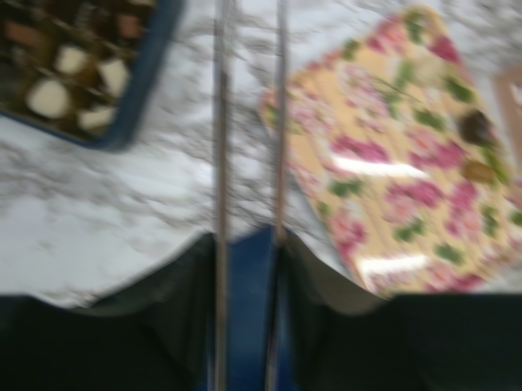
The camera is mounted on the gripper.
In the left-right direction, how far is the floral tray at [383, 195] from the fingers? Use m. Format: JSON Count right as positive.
{"right_m": 0.137}
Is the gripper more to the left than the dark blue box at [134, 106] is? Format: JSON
{"result": false}
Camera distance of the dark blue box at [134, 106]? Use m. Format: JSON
{"result_m": 0.290}
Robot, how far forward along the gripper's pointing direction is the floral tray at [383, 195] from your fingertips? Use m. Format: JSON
{"result_m": 0.143}
